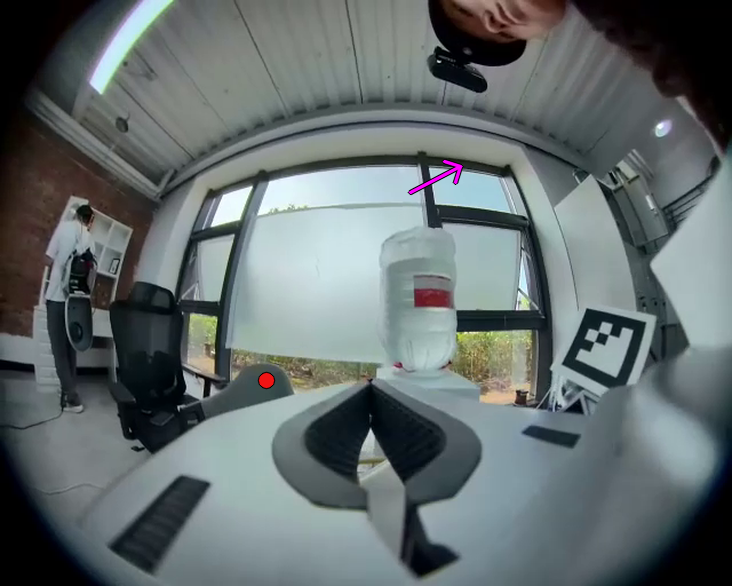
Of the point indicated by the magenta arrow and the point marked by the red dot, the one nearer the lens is the point marked by the red dot.
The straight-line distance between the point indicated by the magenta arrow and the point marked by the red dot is 2.23 m.
